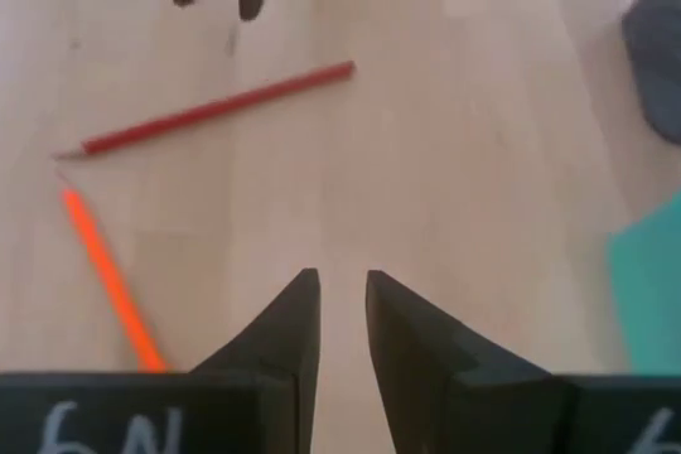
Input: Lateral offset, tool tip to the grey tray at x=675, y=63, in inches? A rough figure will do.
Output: That's 9 in to the right.
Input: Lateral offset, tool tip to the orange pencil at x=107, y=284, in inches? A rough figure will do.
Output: That's 4 in to the left.
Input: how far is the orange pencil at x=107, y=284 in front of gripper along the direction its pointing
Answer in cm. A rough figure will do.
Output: Roughly 7 cm.
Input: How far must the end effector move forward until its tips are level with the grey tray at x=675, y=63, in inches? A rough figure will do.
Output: 7 in more.
